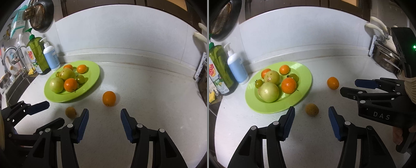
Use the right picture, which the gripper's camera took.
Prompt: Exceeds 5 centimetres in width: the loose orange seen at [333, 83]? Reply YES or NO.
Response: NO.

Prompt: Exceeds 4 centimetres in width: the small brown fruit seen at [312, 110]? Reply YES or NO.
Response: NO.

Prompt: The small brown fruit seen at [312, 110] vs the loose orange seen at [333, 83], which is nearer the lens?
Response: small brown fruit

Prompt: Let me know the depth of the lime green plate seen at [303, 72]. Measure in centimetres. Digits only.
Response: 24.5

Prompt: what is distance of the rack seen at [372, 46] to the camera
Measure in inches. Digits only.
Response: 13.7

